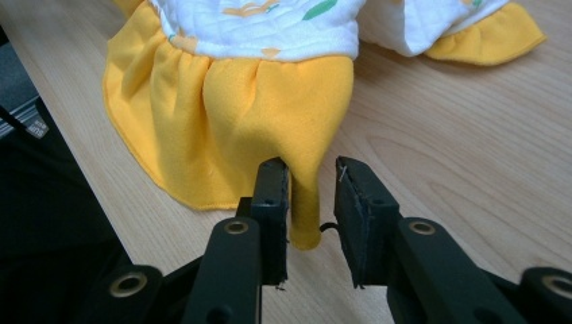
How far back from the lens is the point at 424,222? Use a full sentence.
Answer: The distance between the lens and the point at 424,222 is 69 millimeters.
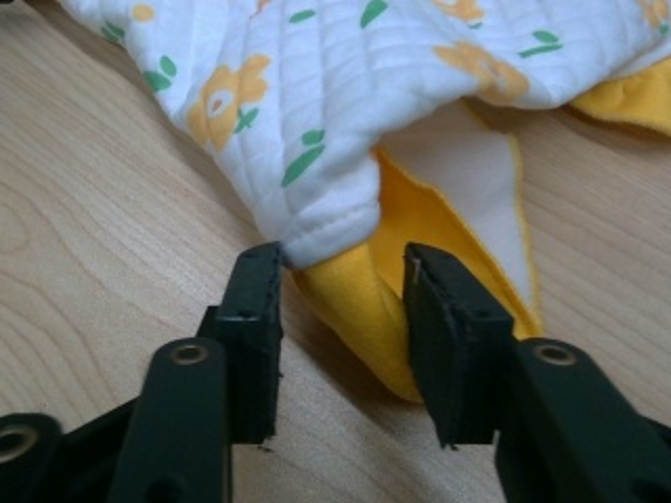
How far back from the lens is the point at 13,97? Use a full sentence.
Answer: The distance between the lens and the point at 13,97 is 154 millimeters.
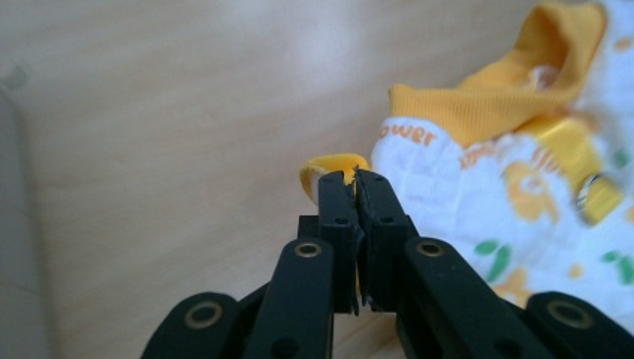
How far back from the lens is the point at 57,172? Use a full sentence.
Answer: The distance between the lens and the point at 57,172 is 166 millimeters.
